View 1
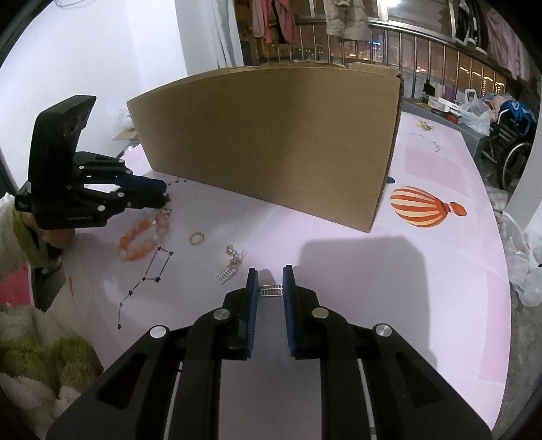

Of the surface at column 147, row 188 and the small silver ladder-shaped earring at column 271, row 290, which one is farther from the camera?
The surface at column 147, row 188.
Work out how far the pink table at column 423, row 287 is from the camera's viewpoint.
11.0 cm.
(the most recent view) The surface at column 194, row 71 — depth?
100.4 cm.
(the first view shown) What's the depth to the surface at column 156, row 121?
18.6 cm.
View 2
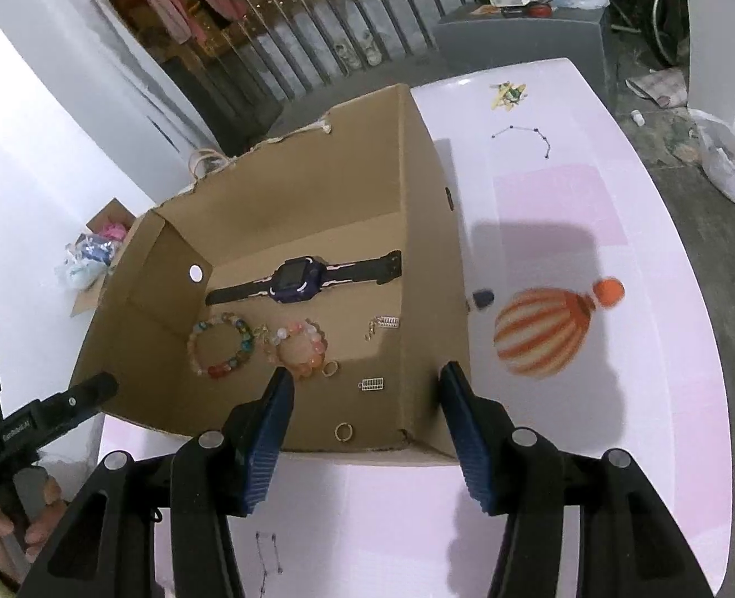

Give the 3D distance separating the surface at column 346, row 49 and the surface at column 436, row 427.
232.3 cm.
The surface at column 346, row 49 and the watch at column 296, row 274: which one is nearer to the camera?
The watch at column 296, row 274.
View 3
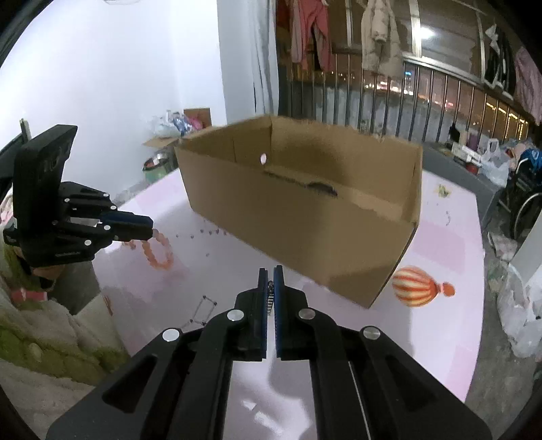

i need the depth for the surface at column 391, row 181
29.3 cm.
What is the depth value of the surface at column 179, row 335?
6.3 cm.
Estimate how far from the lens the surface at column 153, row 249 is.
26.7 cm.
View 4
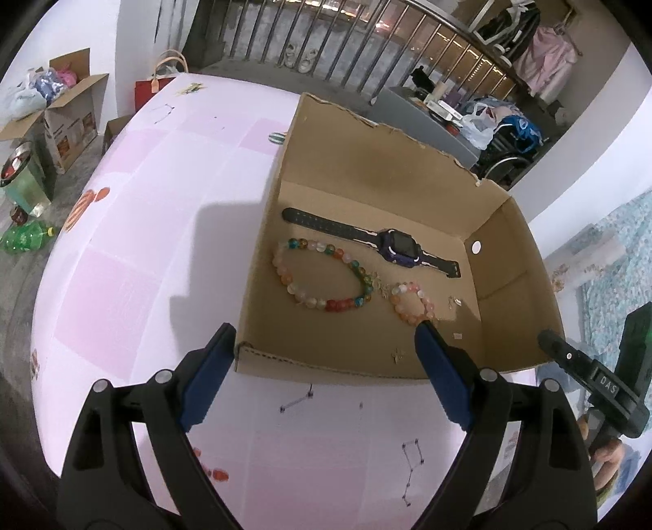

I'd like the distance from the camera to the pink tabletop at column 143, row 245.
18.3 cm.
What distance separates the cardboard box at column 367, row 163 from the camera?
26.0 cm.
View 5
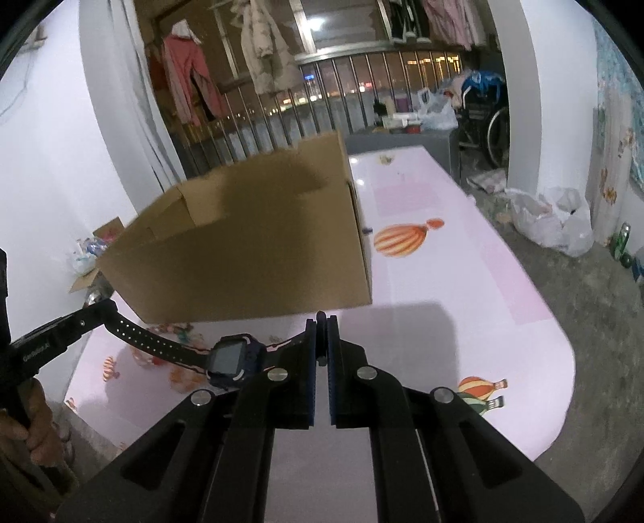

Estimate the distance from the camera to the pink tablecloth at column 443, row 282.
21.1 cm.
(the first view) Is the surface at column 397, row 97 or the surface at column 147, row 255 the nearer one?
The surface at column 397, row 97.
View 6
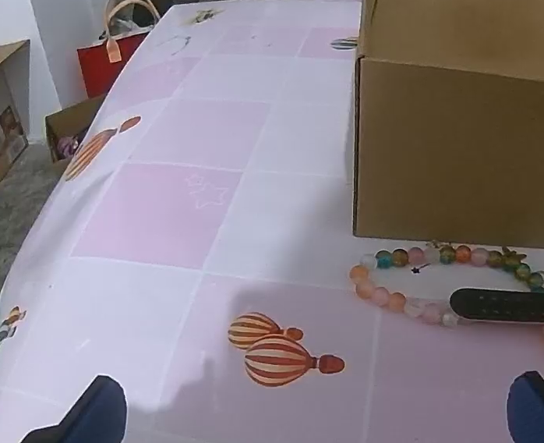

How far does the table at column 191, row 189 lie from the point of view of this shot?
33.2 cm.
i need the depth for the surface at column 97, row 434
9.0 cm.
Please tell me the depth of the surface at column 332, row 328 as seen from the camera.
23.8 cm.
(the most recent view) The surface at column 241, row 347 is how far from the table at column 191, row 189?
13.5 cm.
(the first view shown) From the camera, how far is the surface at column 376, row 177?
11.4 cm.
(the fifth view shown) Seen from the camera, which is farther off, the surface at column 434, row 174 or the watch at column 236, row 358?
The surface at column 434, row 174.
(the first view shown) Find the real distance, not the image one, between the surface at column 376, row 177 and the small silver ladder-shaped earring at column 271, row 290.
9.7 cm.
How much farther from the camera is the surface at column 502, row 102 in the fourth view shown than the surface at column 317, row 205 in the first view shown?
101.4 cm.
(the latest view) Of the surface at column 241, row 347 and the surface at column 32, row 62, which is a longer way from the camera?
The surface at column 32, row 62.
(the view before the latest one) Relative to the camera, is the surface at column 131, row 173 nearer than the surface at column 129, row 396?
No.
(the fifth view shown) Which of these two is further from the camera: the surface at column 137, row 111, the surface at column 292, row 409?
The surface at column 137, row 111.
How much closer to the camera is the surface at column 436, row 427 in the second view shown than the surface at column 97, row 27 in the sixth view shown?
119.5 cm.
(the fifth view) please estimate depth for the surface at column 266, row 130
209.8 cm.
